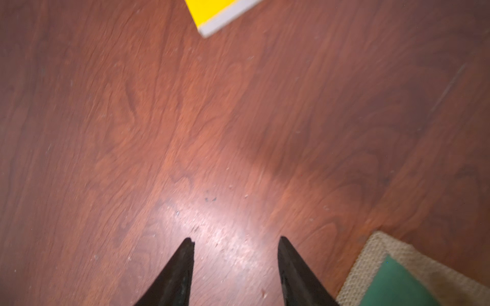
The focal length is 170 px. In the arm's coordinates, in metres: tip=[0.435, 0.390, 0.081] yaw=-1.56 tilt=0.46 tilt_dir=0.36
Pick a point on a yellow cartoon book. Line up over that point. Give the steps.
Yellow cartoon book: at (213, 13)
Going straight down, the gripper lands at: (252, 208)
Offset right in the image ≈ -0.035 m
Offset up in the image ≈ 0.164 m
Image right, in the arm's axes = (cos(yaw), sin(yaw)) = (cos(-1.56), sin(-1.56)) = (0.011, -1.000)
Image up, in the arm's axes = (-sin(yaw), cos(yaw)) = (1.000, 0.011)
Move = offset right × image right + offset up × image up = -0.035 × (0.011, -1.000) + 0.164 × (1.000, 0.011) = (0.164, 0.037) m
New position = tip + move = (0.435, 0.390) + (0.164, 0.037) = (0.599, 0.427) m
Distance to move = √(0.164² + 0.037²) = 0.168 m
Lined up already (within 0.02 m)? 0.168 ≥ 0.02, so no
